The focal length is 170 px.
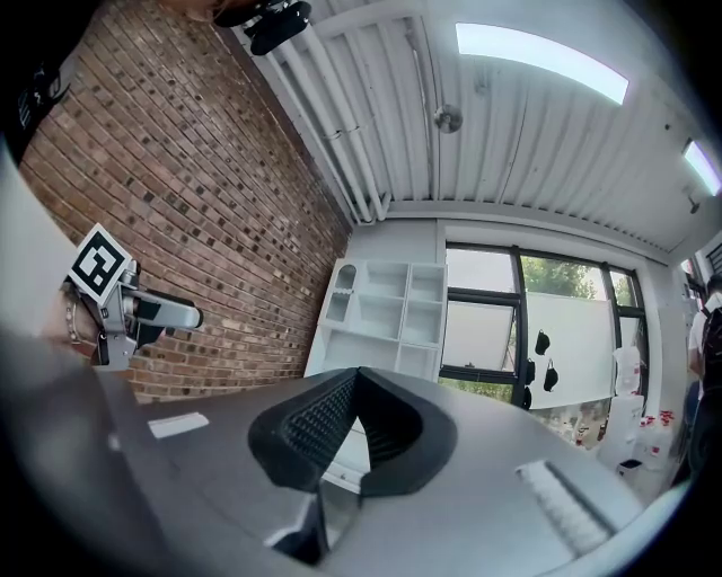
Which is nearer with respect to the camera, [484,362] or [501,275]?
[484,362]

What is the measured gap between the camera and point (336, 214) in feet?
5.778

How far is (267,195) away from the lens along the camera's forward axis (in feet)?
3.100

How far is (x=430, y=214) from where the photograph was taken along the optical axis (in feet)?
5.876

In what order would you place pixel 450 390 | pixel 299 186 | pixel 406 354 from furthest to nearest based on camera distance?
pixel 406 354 > pixel 299 186 > pixel 450 390

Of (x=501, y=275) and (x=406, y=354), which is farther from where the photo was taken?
(x=501, y=275)

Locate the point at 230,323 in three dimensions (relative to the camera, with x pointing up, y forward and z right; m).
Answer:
(-0.215, 0.819, -0.727)

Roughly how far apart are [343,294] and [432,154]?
157.8 centimetres

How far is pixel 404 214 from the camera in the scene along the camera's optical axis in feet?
6.236

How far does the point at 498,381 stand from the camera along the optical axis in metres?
1.247

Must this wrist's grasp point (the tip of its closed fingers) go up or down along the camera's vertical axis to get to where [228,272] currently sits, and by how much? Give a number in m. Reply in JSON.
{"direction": "up", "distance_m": 0.128}

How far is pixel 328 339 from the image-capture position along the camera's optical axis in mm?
1592

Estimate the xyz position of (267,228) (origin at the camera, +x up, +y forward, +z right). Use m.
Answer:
(0.375, 0.995, -0.591)

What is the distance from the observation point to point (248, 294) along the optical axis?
92.3 centimetres

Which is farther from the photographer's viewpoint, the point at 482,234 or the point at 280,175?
the point at 482,234

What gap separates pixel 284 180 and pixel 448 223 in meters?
1.703

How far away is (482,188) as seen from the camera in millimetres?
1459

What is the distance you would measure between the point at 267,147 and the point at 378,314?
5.152 feet

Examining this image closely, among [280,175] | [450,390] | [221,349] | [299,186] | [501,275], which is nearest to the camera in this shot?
[450,390]

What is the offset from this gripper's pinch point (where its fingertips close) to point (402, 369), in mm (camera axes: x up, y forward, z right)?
(-663, 1251, 375)

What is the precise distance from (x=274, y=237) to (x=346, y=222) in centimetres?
112.0

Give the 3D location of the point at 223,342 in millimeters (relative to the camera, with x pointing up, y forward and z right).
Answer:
(-313, 779, -756)

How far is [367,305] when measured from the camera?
1.605 metres

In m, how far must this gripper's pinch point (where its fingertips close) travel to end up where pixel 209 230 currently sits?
0.978

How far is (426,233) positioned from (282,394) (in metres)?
2.018

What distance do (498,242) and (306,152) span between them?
228.0 centimetres

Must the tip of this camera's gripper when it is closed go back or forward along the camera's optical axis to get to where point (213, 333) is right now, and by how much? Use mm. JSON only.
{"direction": "forward", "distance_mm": 617}
